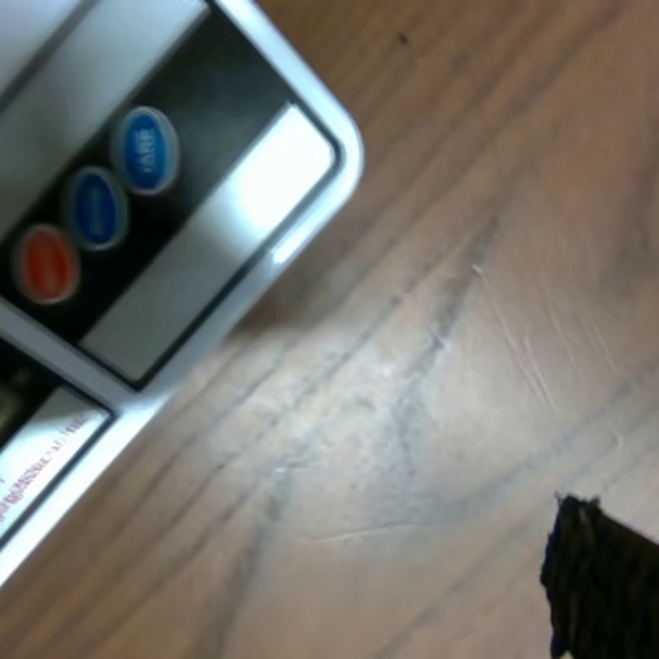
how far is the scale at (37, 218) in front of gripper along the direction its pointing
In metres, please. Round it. 0.04 metres
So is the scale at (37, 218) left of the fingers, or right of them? left
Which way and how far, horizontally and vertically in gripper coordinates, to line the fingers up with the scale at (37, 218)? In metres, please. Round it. left: 0.04 metres; up: 0.04 metres
